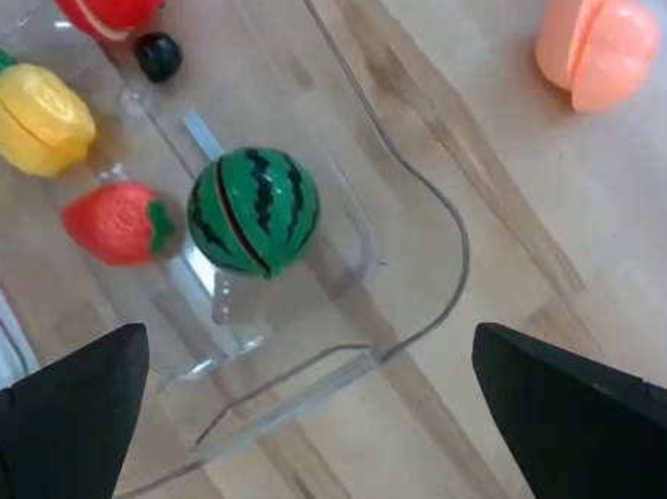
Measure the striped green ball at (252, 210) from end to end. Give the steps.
Physical size ≈ 5.8 cm
Edge pixels: (189, 200), (317, 221)
Apparent size = √((317 - 189)² + (221 - 200)²) = 130 px
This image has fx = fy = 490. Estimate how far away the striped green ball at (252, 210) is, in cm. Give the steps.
Depth = focal length × physical size / apparent size = 490 × 5.8 / 130 = 21.9 cm
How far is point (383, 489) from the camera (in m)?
0.269
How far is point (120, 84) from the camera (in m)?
0.272
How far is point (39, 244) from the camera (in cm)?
27.4
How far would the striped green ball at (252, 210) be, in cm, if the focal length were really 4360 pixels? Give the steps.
Depth = focal length × physical size / apparent size = 4360 × 5.8 / 130 = 194.5 cm
